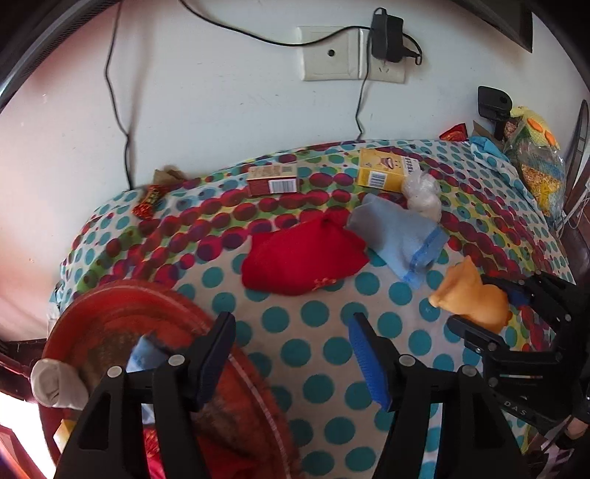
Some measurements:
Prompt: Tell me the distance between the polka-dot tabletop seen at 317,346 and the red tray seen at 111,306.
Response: About 22.5 centimeters apart.

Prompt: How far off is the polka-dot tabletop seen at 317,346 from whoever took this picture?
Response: 17.5 centimeters or so.

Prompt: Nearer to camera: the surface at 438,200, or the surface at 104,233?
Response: The surface at 438,200, I think.

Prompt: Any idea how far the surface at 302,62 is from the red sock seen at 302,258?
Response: 25.6 centimeters or so.

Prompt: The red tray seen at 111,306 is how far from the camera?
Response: Roughly 19.0 centimeters from the viewpoint.

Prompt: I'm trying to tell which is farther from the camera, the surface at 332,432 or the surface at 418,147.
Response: Looks like the surface at 418,147.

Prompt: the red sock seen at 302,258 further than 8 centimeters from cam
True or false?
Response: true

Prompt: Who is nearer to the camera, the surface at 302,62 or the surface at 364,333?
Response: The surface at 364,333 is in front.

